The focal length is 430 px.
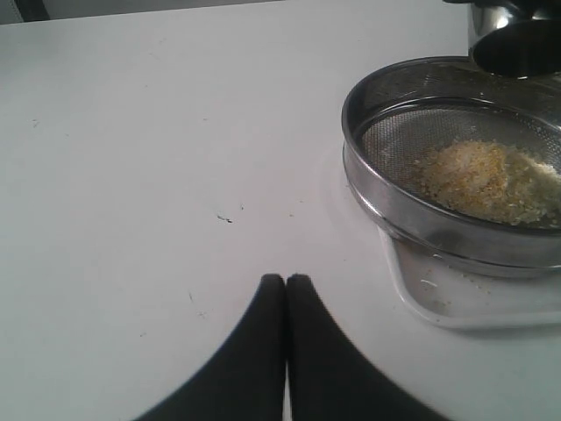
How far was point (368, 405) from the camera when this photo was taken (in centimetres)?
6.2

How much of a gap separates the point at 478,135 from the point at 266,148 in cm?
18.2

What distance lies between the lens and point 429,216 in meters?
0.250

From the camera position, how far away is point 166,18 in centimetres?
64.3

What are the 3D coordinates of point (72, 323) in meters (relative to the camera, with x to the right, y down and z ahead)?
(-0.126, 0.081, 0.266)

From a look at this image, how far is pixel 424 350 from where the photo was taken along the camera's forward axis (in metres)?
0.240

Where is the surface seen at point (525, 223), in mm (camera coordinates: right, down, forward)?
(161, 21, 284)

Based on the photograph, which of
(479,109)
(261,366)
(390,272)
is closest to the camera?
(261,366)

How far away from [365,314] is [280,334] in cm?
18.4

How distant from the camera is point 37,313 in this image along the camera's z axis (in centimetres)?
27.2

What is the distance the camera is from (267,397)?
0.064 m

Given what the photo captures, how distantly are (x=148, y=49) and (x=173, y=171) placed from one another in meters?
0.265

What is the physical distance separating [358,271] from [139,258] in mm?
150

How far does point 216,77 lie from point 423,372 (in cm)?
37.9

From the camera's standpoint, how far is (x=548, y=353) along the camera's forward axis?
234 millimetres

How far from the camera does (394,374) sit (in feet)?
0.756

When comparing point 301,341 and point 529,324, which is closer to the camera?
point 301,341

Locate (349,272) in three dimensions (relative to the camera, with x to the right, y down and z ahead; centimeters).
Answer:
(4.5, 5.3, 28.2)

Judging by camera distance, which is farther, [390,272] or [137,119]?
[137,119]

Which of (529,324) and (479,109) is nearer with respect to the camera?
(529,324)

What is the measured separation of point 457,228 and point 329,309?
0.288 ft

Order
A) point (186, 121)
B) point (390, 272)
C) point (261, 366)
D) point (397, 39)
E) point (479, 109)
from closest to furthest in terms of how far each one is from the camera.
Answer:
point (261, 366) < point (390, 272) < point (479, 109) < point (186, 121) < point (397, 39)

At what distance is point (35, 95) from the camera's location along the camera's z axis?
1.603 ft
